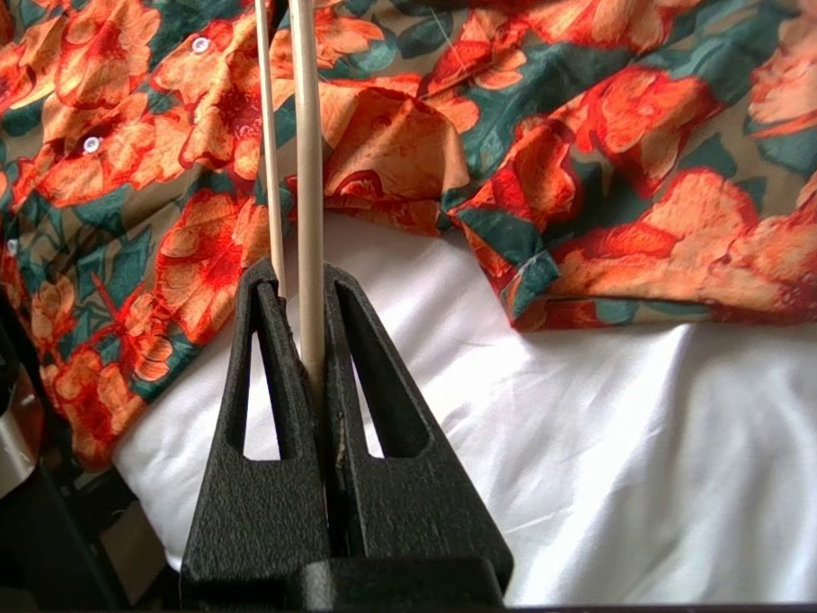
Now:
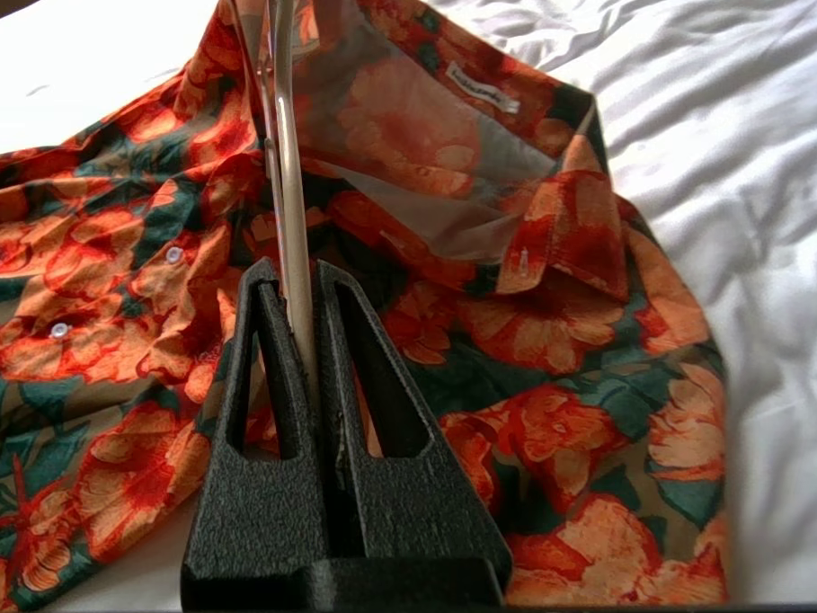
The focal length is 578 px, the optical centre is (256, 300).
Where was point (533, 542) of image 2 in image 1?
[618, 232]
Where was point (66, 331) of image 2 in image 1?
[99, 143]
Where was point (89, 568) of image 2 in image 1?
[191, 351]
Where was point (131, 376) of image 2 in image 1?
[177, 170]
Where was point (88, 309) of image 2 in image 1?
[113, 116]
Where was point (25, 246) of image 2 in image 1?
[26, 68]
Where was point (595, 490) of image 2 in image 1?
[685, 166]
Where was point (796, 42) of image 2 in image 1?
out of view
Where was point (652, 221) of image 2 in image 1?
out of view
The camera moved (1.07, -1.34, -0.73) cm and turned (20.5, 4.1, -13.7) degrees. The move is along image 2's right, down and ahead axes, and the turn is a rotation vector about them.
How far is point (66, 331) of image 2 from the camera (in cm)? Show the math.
In image 1: (99, 143)
Lens distortion: small
With the camera's turn undone = (99, 143) rotated by (-20.5, -4.1, 13.7) degrees = (78, 314)
Parallax in y = 314 − 331 = -17 px
Pixels from centre = 314 − 300 = 14 px
Depth = (focal length × move down − pixels from centre × move ahead) / parallax = (578 × (-1.34) − 14 × (-0.73)) / (-17) = (-774.52 − (-10.22)) / (-17) = -764.3 / (-17) = 45.0 cm
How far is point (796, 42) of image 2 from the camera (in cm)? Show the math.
In image 1: out of view, so can't triangulate
Depth by eye ≈ 47.7 cm
